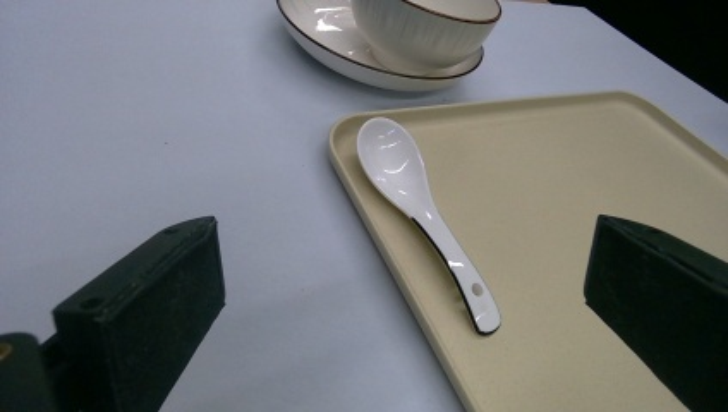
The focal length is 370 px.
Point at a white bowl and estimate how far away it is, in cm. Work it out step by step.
Pixel: (423, 35)
Edges: (364, 36), (486, 36)
Span in the image = 486 − 364 = 122 px
True span ≈ 8.7 cm
Distance from the camera = focal length × true span ÷ span in the image = 370 × 8.7 ÷ 122 = 26.4 cm
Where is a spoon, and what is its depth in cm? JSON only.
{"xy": [390, 158], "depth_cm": 22.3}
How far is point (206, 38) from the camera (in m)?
0.281
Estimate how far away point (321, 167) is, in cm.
22.3
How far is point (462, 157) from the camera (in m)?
0.262
